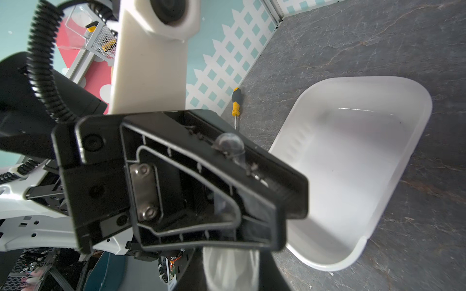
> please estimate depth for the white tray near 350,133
0.273 metres
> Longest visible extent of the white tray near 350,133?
0.245 metres
